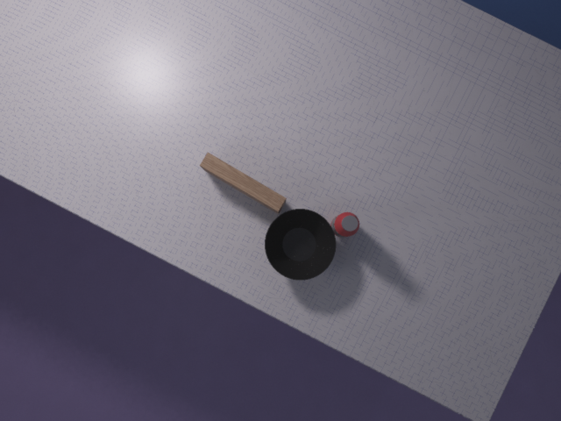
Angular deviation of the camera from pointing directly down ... 4°
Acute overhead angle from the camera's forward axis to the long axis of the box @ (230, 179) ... 59°
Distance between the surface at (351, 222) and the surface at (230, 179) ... 0.257 meters
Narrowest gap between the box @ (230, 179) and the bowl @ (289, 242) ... 0.006 meters
